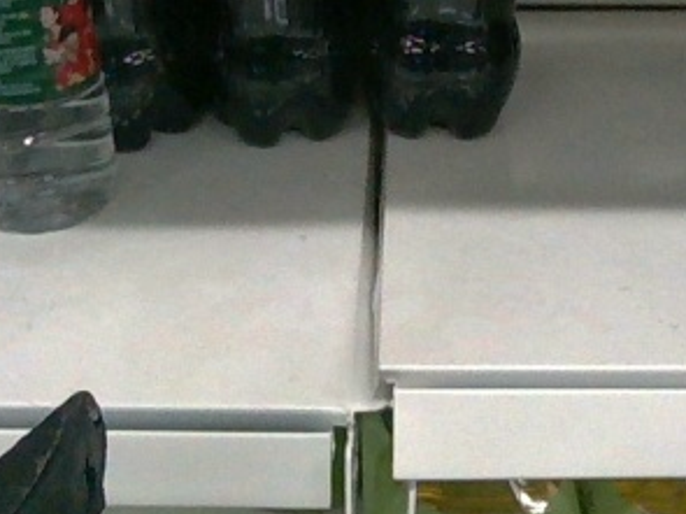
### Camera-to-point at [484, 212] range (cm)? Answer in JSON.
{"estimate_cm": 39.9}

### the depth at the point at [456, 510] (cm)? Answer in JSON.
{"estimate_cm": 40.0}

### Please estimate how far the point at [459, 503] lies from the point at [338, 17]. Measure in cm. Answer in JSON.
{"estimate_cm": 23.0}

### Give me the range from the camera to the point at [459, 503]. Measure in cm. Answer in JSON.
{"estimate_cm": 39.8}

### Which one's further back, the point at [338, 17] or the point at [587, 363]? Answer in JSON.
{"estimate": "point at [338, 17]"}

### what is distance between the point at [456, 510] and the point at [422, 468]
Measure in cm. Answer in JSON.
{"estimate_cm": 9.9}

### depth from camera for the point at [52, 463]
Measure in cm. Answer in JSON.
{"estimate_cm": 9.1}

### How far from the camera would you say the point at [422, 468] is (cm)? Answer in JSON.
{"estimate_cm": 31.1}

